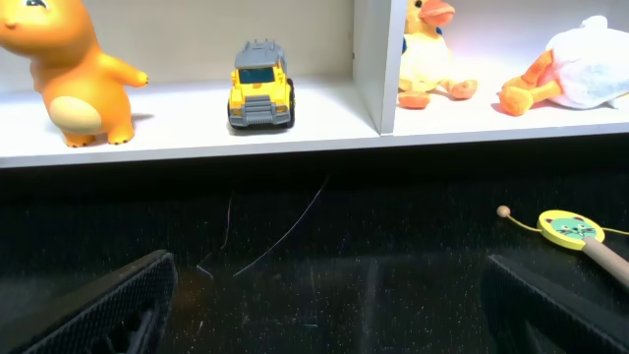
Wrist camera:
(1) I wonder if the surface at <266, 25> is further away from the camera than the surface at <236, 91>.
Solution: yes
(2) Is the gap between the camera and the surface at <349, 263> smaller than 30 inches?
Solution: yes
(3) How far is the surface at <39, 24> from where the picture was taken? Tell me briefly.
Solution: 9.3 inches from the camera.
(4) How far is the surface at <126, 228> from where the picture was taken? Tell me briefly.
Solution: Somewhere near 13.6 inches.
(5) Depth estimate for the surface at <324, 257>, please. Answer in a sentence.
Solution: The depth is 11.9 inches.
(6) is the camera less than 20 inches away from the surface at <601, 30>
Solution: yes
